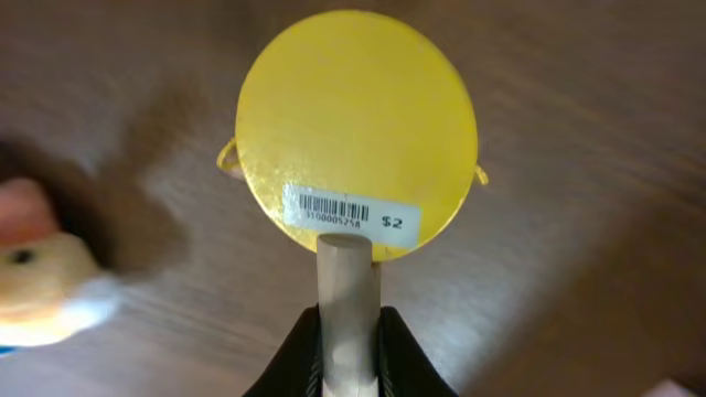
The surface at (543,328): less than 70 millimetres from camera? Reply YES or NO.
NO
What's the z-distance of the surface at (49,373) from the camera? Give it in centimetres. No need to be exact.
21 centimetres
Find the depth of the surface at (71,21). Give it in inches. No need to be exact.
6 inches
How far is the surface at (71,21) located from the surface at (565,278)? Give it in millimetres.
248 millimetres
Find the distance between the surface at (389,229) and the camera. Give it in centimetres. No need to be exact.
7 centimetres
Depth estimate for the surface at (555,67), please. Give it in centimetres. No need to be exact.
14 centimetres
